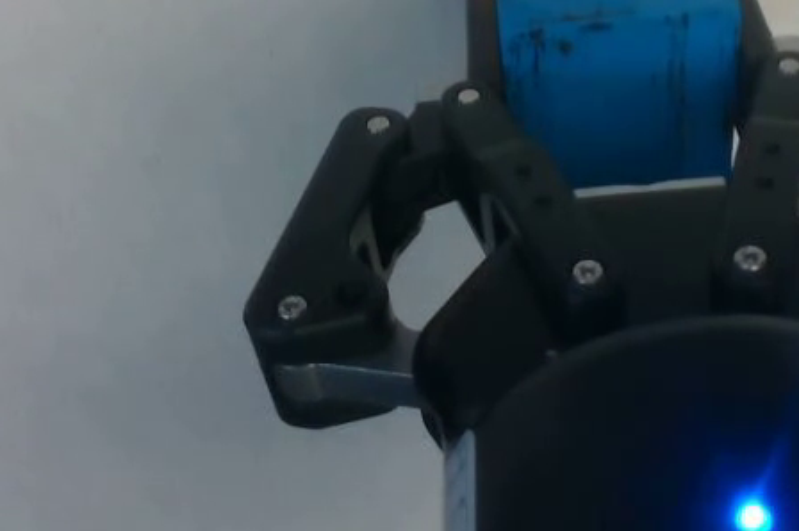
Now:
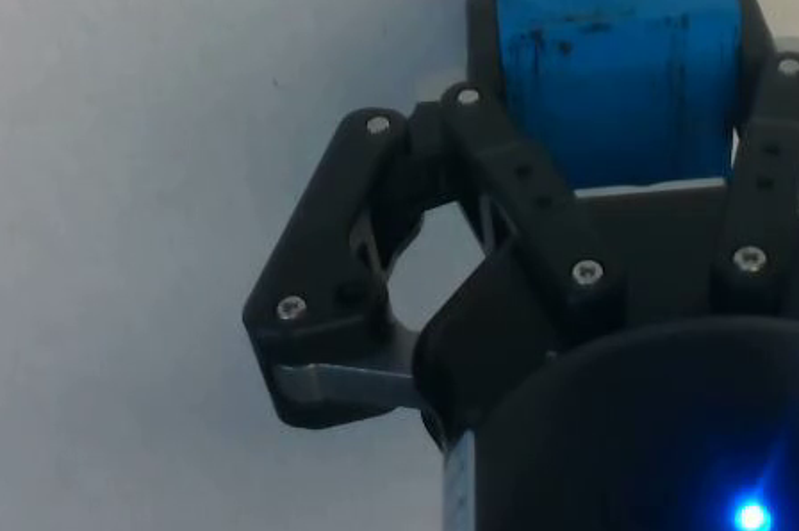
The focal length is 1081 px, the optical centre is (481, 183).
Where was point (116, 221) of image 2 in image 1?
[113, 183]
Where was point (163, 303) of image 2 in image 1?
[155, 266]
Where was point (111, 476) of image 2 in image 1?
[99, 442]
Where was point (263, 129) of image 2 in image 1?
[256, 92]
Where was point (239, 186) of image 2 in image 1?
[233, 149]
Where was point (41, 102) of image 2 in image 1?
[44, 63]
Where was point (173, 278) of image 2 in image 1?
[166, 241]
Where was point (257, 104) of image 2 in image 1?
[252, 67]
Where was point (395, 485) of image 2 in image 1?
[376, 453]
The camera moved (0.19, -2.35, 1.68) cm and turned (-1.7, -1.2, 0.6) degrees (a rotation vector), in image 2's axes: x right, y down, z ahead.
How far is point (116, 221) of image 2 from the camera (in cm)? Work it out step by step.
In image 1: (113, 183)
Lens distortion: small
Corrected for the turn = (113, 183) rotated by (1.7, 1.2, -0.6) degrees = (138, 155)
Shift in y = 155 - 221 = -66 px
Pixels from centre = 155 - 183 = -28 px
Depth = (focal length * move down - pixels from centre * move ahead) / shift = (1081 * (-2.35) - (-28) * 1.68) / (-66) = (-2540.35 - (-47.04)) / (-66) = -2493.31 / (-66) = 37.8 cm
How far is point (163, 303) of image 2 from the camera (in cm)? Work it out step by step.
In image 1: (155, 266)
Lens distortion: small
Corrected for the turn = (155, 266) rotated by (1.7, 1.2, -0.6) degrees = (181, 237)
Shift in y = 237 - 303 = -66 px
Pixels from centre = 237 - 183 = 54 px
Depth = (focal length * move down - pixels from centre * move ahead) / shift = (1081 * (-2.35) - 54 * 1.68) / (-66) = (-2540.35 - 90.72) / (-66) = -2631.07 / (-66) = 39.9 cm
